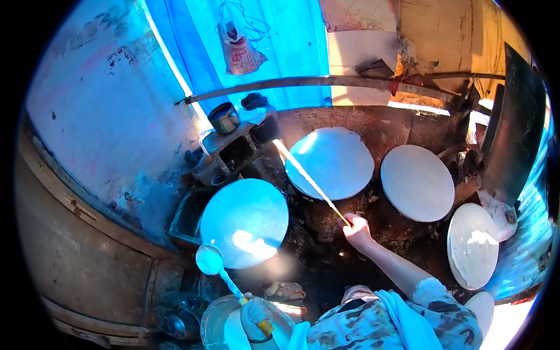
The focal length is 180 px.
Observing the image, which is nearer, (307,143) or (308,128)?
(307,143)

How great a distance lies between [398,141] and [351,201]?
1.857 feet

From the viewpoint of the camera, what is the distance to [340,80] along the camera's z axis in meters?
0.713

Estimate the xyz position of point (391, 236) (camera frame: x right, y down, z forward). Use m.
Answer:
(0.534, 0.287, 0.771)

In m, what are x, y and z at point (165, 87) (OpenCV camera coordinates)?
(-0.777, -0.594, 0.830)

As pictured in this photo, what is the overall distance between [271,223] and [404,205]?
19.65 inches

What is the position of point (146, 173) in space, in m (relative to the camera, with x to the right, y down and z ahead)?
(-0.819, -0.040, 0.800)

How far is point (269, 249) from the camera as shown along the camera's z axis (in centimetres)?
57.5

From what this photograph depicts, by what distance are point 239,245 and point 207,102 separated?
971 mm

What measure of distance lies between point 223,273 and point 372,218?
744 mm

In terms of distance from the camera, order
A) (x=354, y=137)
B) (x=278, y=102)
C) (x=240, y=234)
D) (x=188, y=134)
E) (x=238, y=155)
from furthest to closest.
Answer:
(x=188, y=134) → (x=278, y=102) → (x=238, y=155) → (x=354, y=137) → (x=240, y=234)

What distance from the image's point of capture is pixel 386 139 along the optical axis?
96.8cm

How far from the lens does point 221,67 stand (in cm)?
79.8

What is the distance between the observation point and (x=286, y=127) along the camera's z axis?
3.636 feet

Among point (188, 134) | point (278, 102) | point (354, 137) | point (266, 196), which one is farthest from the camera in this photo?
point (188, 134)

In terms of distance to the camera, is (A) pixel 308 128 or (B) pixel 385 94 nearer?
(B) pixel 385 94

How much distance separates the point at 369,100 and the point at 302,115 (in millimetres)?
398

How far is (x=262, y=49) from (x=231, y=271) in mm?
1169

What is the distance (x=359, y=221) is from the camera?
43.5 cm

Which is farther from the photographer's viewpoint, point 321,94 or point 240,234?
point 321,94

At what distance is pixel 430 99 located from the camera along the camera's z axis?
2.075 ft

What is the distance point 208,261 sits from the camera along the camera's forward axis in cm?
47.8

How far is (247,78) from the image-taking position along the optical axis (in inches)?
33.50
